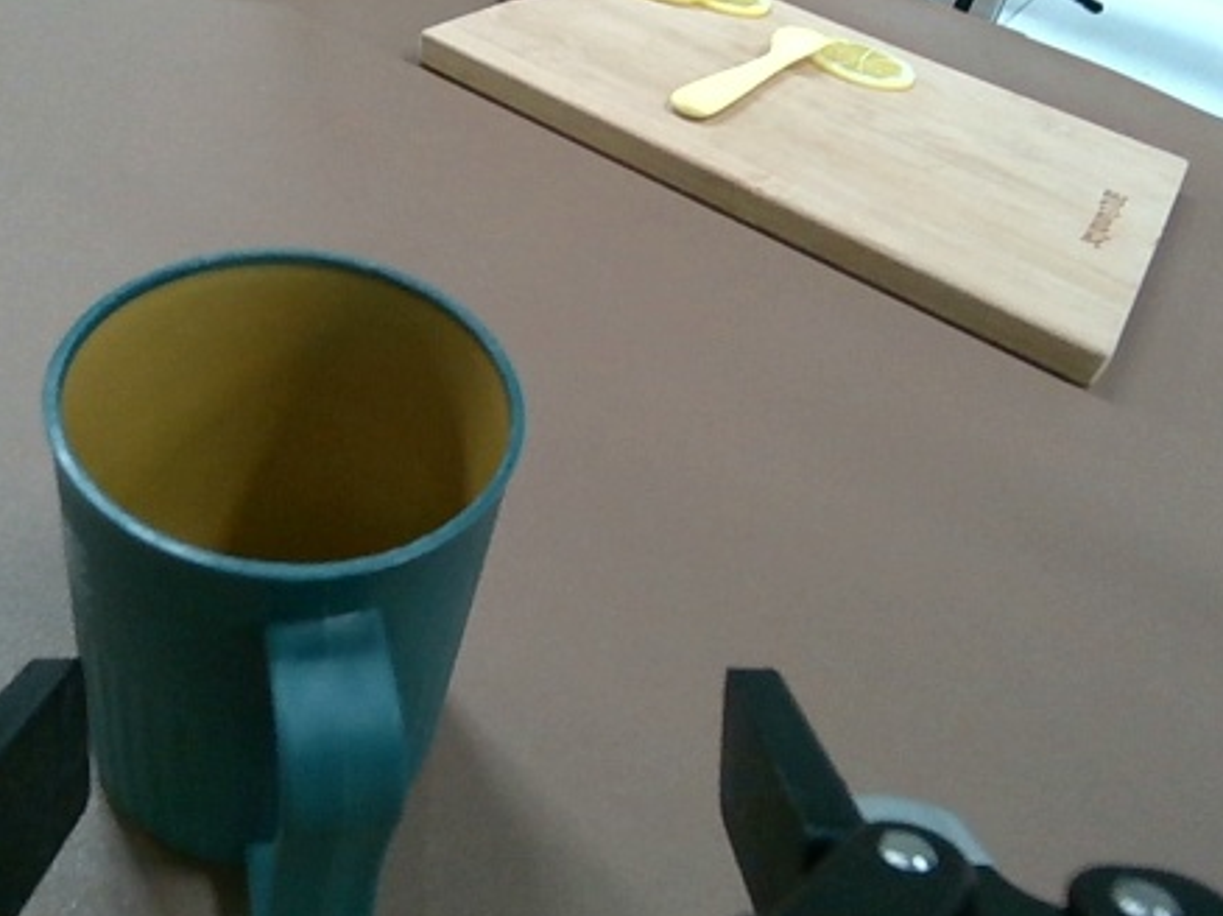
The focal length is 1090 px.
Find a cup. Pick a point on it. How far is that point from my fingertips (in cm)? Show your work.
Where the fingertips would meet: at (406, 725), depth ≈ 16.4 cm
Cup: at (283, 526), depth ≈ 26.1 cm
Forward = object depth - fingertip depth = 26.1 - 16.4 = 9.7 cm
Right of the fingertips ≈ -3.6 cm
Down from the fingertips ≈ -1.2 cm
Total distance = √(forward² + right² + down²) = √(9.7² + (-3.6)² + (-1.2)²) = 10.4 cm
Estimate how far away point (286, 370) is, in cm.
23.2
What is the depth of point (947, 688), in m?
0.280
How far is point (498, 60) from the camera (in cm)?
51.2
